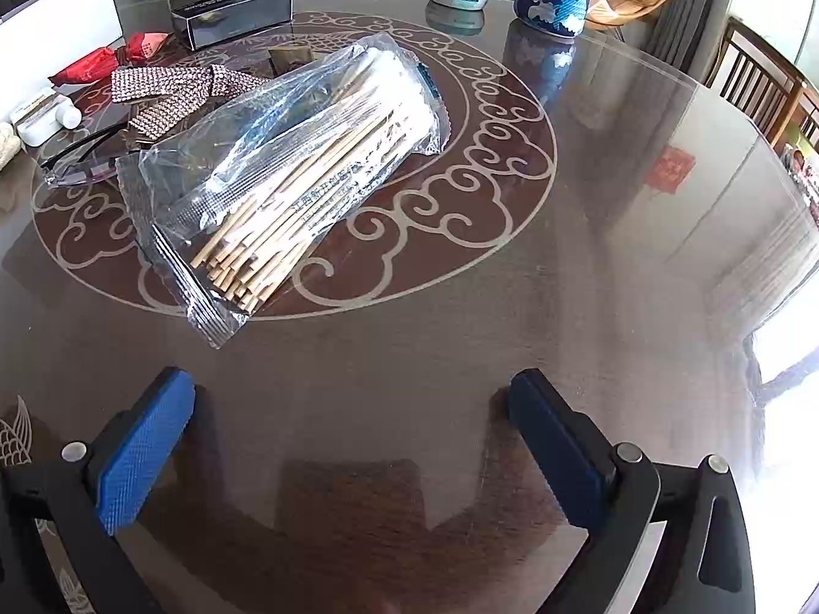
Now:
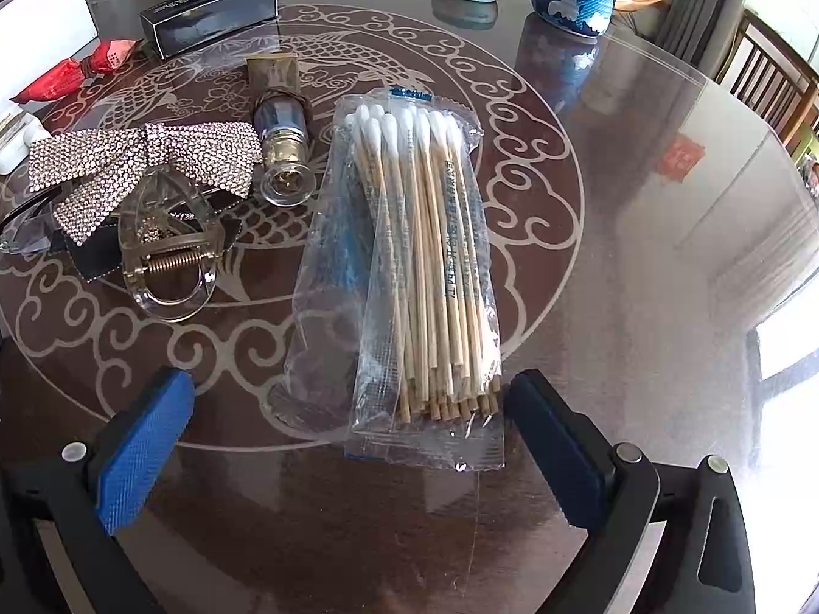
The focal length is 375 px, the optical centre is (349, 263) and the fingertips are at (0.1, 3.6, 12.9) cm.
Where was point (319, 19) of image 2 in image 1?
[328, 22]
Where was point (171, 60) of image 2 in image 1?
[199, 51]
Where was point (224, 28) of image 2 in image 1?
[247, 27]
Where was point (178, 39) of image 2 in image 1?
[206, 34]
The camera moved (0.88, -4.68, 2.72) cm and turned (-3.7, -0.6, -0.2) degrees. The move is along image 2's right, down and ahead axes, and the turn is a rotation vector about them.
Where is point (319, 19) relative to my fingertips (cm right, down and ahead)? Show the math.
In image 1: (328, 22)
Lens distortion: too large to triangulate
Depth by eye ≈ 25.6 cm
Right of the camera ≈ -2.5 cm
Down from the camera ≈ -19.8 cm
From the fingertips = (right, down, depth) - fingertips = (-2.5, -19.8, 25.6) - (0.1, 3.6, 12.9) = (-2.6, -23.4, 12.7) cm
Between the fingers? no
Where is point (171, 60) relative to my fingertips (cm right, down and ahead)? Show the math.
In image 1: (199, 51)
Lens distortion: too large to triangulate
Depth by eye ≈ 23.1 cm
Right of the camera ≈ -13.6 cm
Down from the camera ≈ -15.4 cm
From the fingertips = (right, down, depth) - fingertips = (-13.6, -15.4, 23.1) - (0.1, 3.6, 12.9) = (-13.7, -19.0, 10.2) cm
Between the fingers? no
